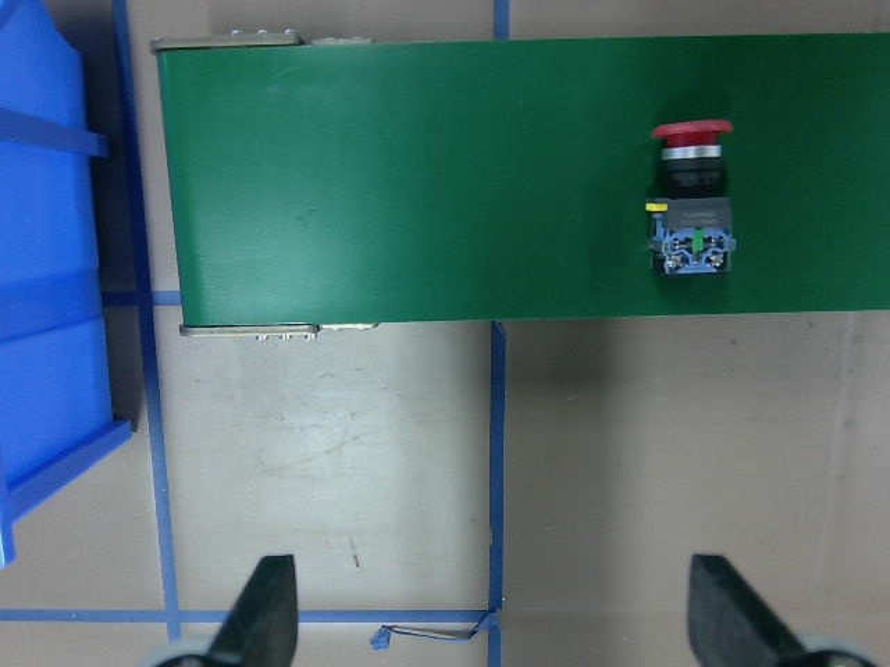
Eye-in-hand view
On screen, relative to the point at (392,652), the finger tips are higher.
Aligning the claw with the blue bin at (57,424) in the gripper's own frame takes 9.7 inches left and 0.8 inches down.
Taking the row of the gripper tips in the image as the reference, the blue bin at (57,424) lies above it.
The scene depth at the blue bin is 15.1 inches.
